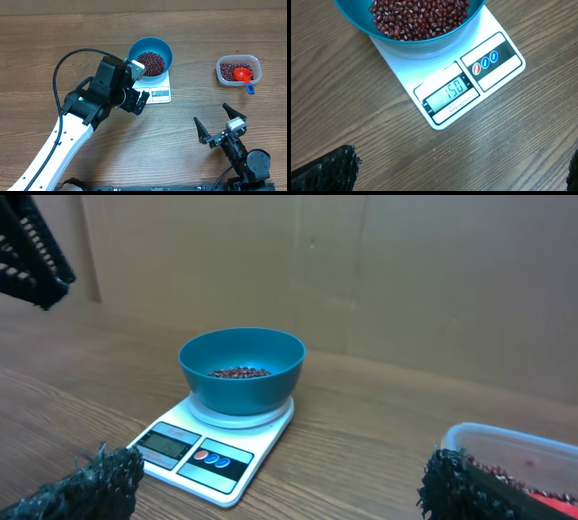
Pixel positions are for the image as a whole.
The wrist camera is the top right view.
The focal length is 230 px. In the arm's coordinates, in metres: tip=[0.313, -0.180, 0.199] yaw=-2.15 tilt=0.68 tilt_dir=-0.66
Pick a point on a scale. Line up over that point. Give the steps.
Scale: at (487, 82)
Where the gripper would land: (457, 138)
Offset right in the image: about 0.040 m
Offset up in the image: about 0.074 m
Image right, in the arm's axes = (cos(yaw), sin(yaw)) = (cos(-2.15), sin(-2.15)) = (-0.547, -0.837)
Image up, in the arm's axes = (-sin(yaw), cos(yaw)) = (0.837, -0.547)
Move = offset right * image right + offset up * image up = 0.040 * (-0.547, -0.837) + 0.074 * (0.837, -0.547) = (0.040, -0.074) m
Goal = tip + move = (0.313, -0.180) + (0.040, -0.074) = (0.353, -0.254) m
Length of the move = sqrt(0.040^2 + (-0.074)^2) = 0.084 m
Already lined up (within 0.02 m)? 0.084 >= 0.02, so no
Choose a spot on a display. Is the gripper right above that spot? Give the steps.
Display: at (450, 90)
Where the gripper would land: (457, 138)
Offset right in the image: about -0.011 m
Offset up in the image: about 0.062 m
Image right, in the arm's axes = (cos(yaw), sin(yaw)) = (cos(-2.15), sin(-2.15)) = (-0.547, -0.837)
Image up, in the arm's axes = (-sin(yaw), cos(yaw)) = (0.837, -0.547)
Move = offset right * image right + offset up * image up = -0.011 * (-0.547, -0.837) + 0.062 * (0.837, -0.547) = (0.058, -0.025) m
Goal = tip + move = (0.313, -0.180) + (0.058, -0.025) = (0.371, -0.205) m
Length of the move = sqrt(0.058^2 + (-0.025)^2) = 0.063 m
Lined up (within 0.02 m)? 0.063 >= 0.02, so no
